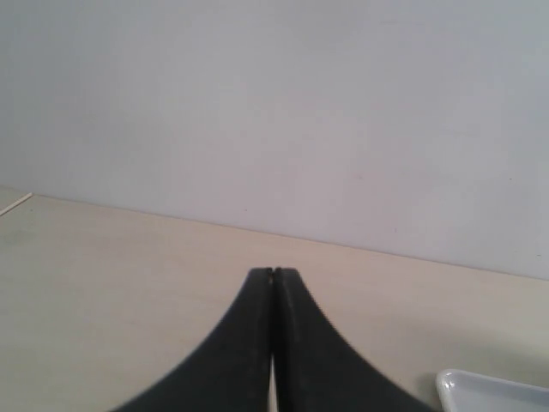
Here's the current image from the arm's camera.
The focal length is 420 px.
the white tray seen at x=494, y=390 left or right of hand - right
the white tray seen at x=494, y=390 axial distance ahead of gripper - 24.2 cm
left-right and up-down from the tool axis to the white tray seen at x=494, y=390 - right 23.0 cm; down 28.3 cm
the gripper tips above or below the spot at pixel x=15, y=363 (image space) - above
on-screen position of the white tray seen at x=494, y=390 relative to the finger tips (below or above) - below
